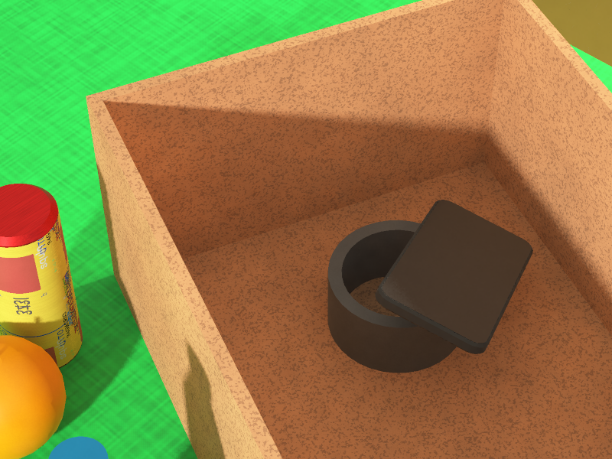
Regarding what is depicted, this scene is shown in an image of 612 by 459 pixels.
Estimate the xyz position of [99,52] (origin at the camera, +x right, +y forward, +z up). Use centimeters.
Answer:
(-16.9, 118.6, 14.5)

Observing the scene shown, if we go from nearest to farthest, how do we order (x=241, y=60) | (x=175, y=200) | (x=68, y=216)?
(x=241, y=60)
(x=175, y=200)
(x=68, y=216)

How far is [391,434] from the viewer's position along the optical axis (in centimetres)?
92.7

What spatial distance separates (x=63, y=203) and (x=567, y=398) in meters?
0.395

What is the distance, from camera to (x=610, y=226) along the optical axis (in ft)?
3.066

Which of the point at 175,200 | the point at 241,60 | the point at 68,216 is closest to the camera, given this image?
the point at 241,60

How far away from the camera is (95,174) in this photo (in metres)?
1.091

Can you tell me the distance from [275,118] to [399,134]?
0.108m

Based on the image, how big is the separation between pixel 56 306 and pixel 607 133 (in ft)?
1.194

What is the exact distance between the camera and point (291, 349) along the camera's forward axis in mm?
973

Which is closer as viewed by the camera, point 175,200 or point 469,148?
point 175,200

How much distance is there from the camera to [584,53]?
3.876 ft

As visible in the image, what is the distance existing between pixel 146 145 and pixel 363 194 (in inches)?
7.64

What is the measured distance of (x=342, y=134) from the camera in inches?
39.63

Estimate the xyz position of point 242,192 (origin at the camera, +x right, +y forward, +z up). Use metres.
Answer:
(-0.044, 1.006, 0.026)

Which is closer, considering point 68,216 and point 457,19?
point 457,19

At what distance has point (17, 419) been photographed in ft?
2.863

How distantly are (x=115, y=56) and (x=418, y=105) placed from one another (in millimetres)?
292

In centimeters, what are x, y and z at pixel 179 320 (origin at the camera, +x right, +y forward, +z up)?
(-7.2, 82.6, -5.2)

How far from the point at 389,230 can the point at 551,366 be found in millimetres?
141

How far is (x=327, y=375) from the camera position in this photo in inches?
37.74

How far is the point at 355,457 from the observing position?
91.5 cm
